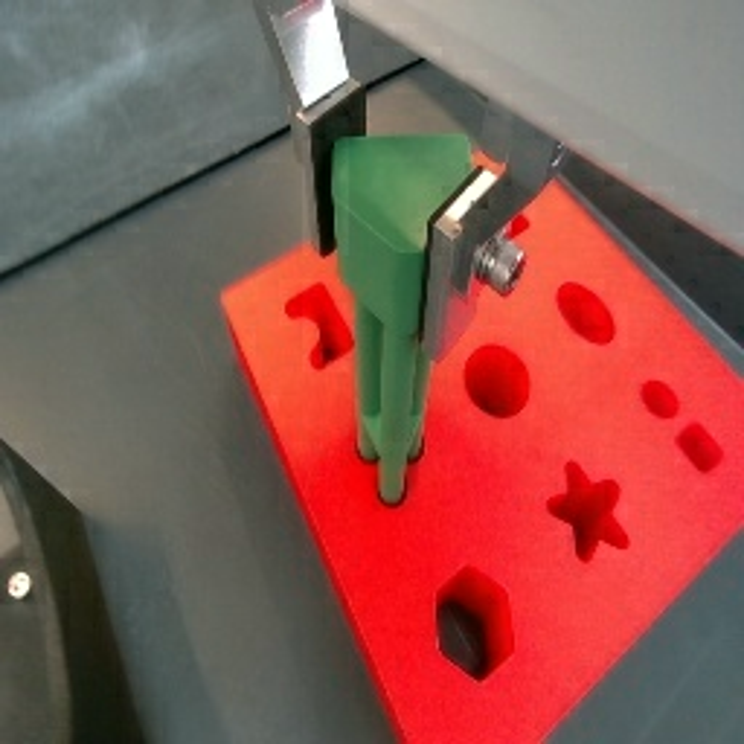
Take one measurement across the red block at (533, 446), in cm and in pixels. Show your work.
Actual size ≈ 23.1 cm
Edge pixels: (317, 537), (724, 366)
Size in pixels = √((724 - 317)² + (537 - 366)²) = 441 px
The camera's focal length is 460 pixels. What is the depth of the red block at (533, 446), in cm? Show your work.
Depth = focal length × actual size / size in pixels = 460 × 23.1 / 441 = 24.1 cm
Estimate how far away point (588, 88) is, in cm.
6.7
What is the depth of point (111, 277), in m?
0.338
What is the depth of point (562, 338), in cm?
25.4
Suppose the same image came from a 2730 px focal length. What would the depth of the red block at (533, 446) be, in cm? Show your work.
Depth = focal length × actual size / size in pixels = 2730 × 23.1 / 441 = 143.0 cm
